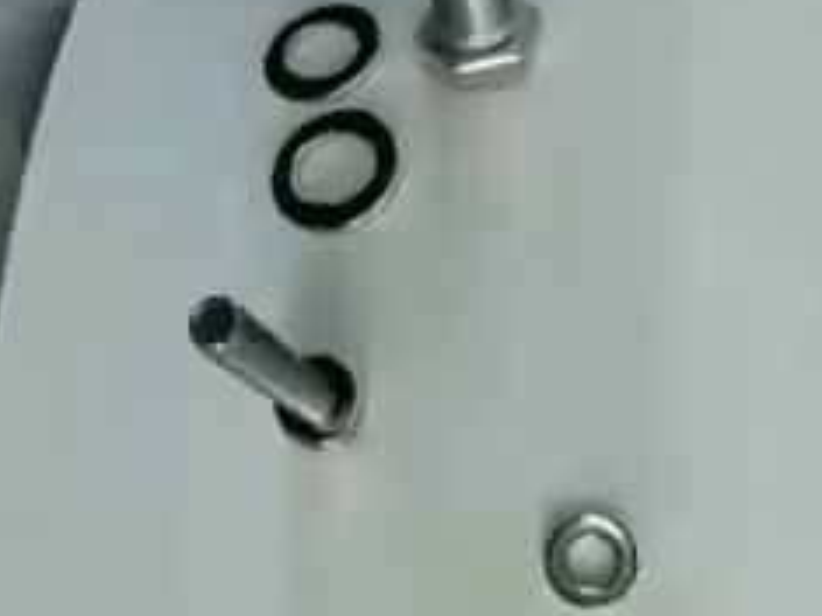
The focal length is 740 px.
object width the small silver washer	1.8 centimetres
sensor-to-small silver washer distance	15.0 centimetres
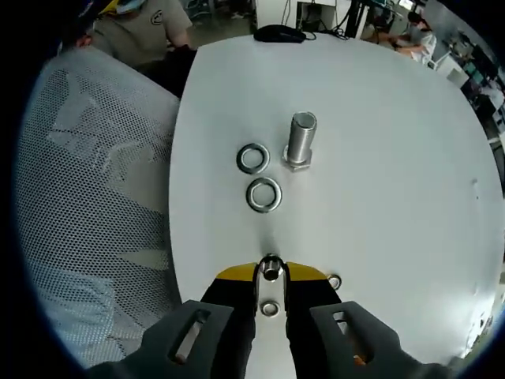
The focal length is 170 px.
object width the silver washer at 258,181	3.5 centimetres
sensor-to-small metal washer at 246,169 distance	17.4 centimetres
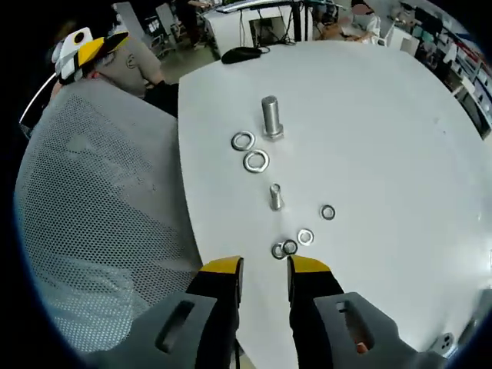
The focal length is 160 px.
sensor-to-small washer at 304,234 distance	17.5 centimetres
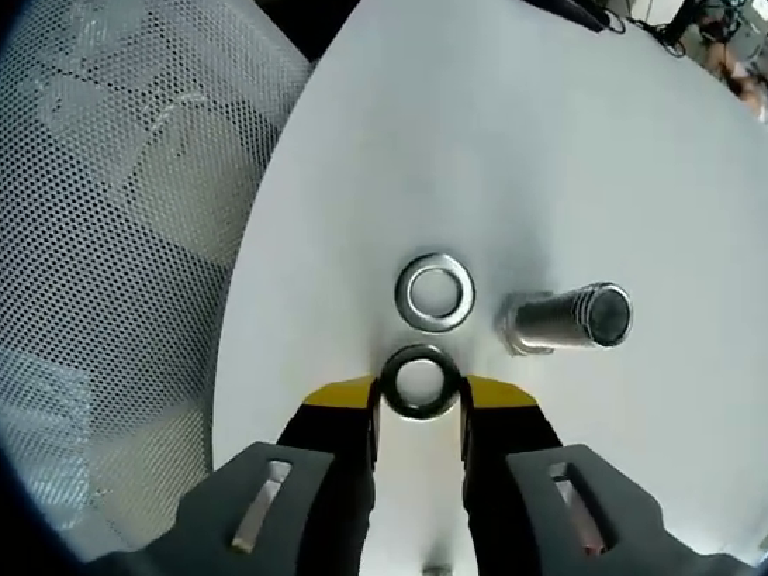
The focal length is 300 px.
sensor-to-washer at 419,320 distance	13.1 centimetres
